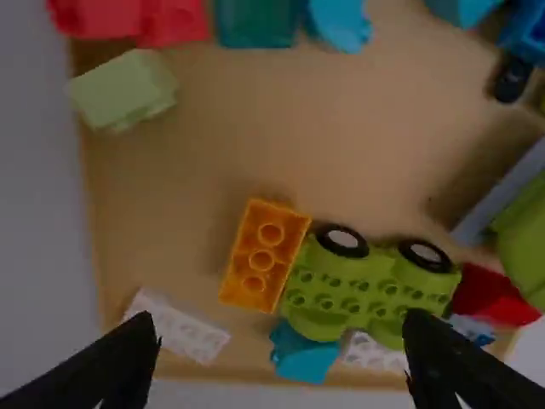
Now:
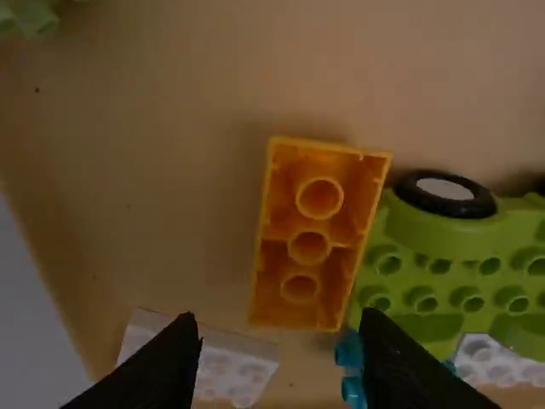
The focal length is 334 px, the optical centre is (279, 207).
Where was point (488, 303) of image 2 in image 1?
[362, 309]
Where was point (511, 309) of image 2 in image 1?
[376, 315]
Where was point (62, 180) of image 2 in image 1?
[117, 195]
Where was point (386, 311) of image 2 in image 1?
[302, 305]
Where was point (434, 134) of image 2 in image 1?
[346, 206]
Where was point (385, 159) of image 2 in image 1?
[307, 219]
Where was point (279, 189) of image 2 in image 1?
[251, 225]
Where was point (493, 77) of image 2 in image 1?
[380, 181]
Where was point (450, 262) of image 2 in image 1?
[340, 281]
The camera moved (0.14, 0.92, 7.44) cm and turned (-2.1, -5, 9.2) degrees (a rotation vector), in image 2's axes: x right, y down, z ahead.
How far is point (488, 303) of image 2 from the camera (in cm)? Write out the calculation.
In image 1: (362, 309)
Lens distortion: small
Corrected for the turn = (362, 309) rotated by (2.1, 5, -9.2) degrees = (407, 281)
Shift in x = 407 − 488 = -81 px
Pixels from centre = 407 − 279 = 128 px
Depth = (focal length × move right − pixels from centre × move ahead) / shift = (334 × 0.14 − 128 × 7.44) / (-81) = (46.76 − 952.32) / (-81) = -905.56 / (-81) = 11.2 cm
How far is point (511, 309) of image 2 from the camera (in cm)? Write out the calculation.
In image 1: (376, 315)
Lens distortion: small
Corrected for the turn = (376, 315) rotated by (2.1, 5, -9.2) degrees = (423, 285)
Shift in x = 423 − 511 = -88 px
Pixels from centre = 423 − 279 = 144 px
Depth = (focal length × move right − pixels from centre × move ahead) / shift = (334 × 0.14 − 144 × 7.44) / (-88) = (46.76 − 1071.36) / (-88) = -1024.6 / (-88) = 11.6 cm
